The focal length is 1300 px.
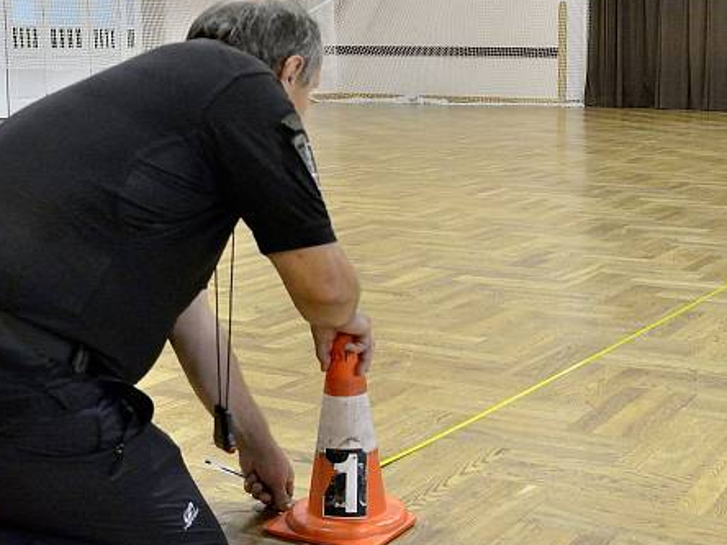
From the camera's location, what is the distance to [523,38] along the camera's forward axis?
16.1 meters

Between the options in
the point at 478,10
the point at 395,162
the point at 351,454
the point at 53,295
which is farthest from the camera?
the point at 478,10

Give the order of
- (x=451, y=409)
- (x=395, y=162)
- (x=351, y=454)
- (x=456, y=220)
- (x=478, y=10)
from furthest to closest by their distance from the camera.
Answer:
1. (x=478, y=10)
2. (x=395, y=162)
3. (x=456, y=220)
4. (x=451, y=409)
5. (x=351, y=454)

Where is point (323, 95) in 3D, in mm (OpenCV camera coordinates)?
(-515, -2307, 17138)

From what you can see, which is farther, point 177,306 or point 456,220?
point 456,220

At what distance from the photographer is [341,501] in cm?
226

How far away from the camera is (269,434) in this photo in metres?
2.34

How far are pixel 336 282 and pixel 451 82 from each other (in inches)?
596

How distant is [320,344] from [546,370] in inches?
52.9

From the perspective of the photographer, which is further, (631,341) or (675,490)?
(631,341)

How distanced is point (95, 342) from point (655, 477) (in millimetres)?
1216

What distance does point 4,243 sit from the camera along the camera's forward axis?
1753 millimetres

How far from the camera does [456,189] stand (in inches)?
285

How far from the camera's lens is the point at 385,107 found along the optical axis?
16.1m

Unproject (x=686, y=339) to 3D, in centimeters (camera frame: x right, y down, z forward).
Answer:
(93, 19, 365)

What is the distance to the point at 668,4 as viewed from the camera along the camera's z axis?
15.4 meters

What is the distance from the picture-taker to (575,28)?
15916 millimetres

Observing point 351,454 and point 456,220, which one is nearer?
point 351,454

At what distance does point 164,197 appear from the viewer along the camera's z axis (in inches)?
70.7

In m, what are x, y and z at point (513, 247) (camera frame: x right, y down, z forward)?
(0.60, -0.10, 5.21)

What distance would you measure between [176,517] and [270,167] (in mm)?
544

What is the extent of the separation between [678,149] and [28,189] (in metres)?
8.63

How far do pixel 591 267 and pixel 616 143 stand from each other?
5841 millimetres
